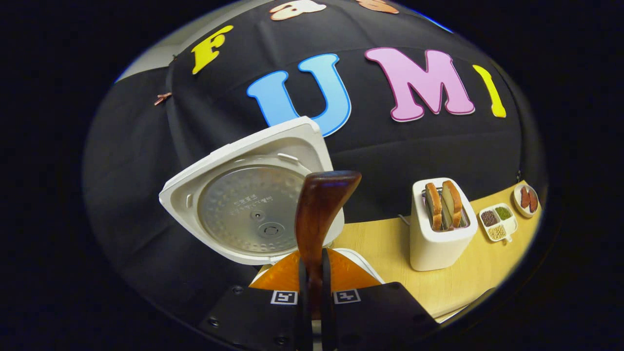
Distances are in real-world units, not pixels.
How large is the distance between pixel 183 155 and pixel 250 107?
0.371 metres

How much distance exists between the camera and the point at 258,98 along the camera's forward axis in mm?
425

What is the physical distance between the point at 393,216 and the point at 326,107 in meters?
0.517

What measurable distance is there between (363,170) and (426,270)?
1.311 feet

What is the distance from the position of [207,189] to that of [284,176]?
105 millimetres

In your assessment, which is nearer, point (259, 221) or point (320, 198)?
point (320, 198)

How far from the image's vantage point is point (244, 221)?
20.2cm

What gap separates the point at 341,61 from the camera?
341 mm

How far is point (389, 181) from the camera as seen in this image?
19.38 inches

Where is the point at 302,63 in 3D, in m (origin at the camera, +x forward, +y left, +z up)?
(0.360, 0.030, 0.411)

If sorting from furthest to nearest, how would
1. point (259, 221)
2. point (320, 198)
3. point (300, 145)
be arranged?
point (259, 221)
point (300, 145)
point (320, 198)

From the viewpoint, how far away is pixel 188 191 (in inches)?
6.14

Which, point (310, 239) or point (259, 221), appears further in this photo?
point (259, 221)

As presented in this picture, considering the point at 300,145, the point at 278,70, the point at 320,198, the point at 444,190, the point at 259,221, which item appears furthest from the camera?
the point at 278,70

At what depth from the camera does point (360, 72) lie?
0.349 meters

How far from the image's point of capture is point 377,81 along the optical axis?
13.80 inches

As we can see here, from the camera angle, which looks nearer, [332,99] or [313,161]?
[313,161]

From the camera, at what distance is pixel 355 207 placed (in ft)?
1.869

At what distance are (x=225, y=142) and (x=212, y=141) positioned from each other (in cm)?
6.0

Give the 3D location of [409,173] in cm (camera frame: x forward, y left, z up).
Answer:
(46.1, -33.0, 2.0)

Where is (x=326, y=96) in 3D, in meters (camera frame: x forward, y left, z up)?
(0.407, -0.041, 0.279)

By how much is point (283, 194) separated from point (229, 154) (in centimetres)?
8.6

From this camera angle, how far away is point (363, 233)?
470mm
